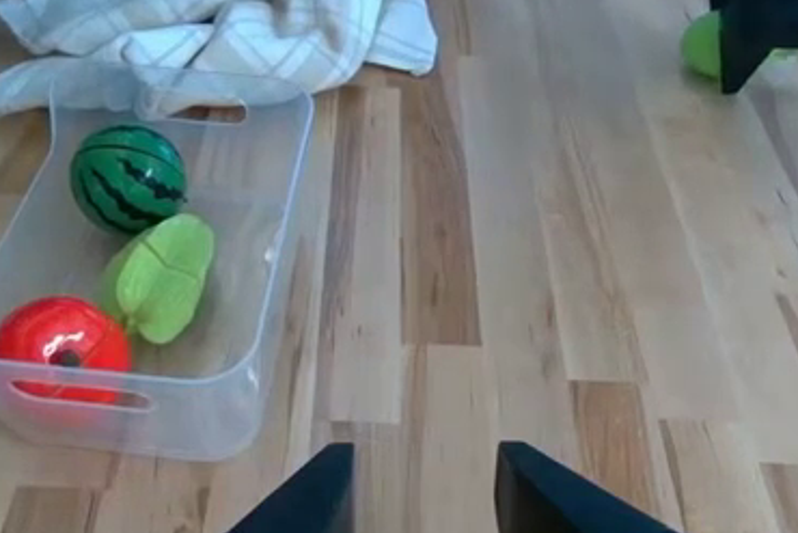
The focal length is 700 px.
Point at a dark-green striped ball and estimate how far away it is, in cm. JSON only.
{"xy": [128, 178], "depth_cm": 36.1}
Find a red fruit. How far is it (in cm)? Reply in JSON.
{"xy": [57, 331], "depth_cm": 30.0}
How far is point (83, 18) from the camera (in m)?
0.480
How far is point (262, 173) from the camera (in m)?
0.445
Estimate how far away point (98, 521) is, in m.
0.309
